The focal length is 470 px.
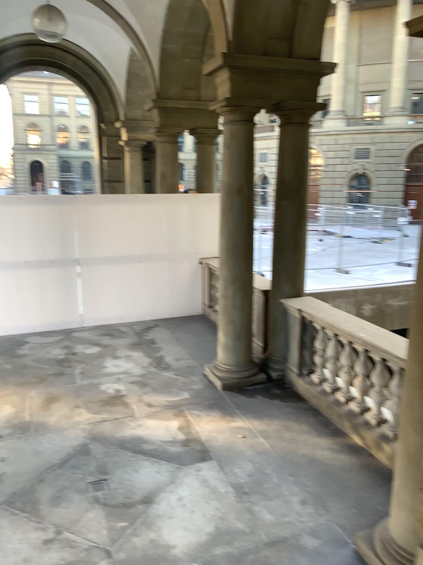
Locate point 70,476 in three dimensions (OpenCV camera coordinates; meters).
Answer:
(-1.12, 1.60, 3.76)

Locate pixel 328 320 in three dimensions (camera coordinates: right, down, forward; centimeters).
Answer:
(118, 44, 472)

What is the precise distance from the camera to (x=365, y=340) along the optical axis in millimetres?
4129

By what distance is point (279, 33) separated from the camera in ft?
15.5

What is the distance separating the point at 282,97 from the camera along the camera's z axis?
4.93 m

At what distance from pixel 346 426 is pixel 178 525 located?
74.3 inches

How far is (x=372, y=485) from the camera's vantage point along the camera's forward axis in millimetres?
3627

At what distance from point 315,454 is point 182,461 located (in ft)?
3.74

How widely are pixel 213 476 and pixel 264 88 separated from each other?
3.75 m

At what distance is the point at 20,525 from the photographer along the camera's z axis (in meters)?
3.22

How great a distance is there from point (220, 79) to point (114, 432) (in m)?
3.67

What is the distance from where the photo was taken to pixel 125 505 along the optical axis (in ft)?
11.3

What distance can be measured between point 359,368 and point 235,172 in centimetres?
234

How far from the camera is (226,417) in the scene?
4680mm

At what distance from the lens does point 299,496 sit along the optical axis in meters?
3.52

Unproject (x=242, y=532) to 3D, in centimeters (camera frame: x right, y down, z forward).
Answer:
(21, 172, 317)

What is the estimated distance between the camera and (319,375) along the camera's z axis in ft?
16.2
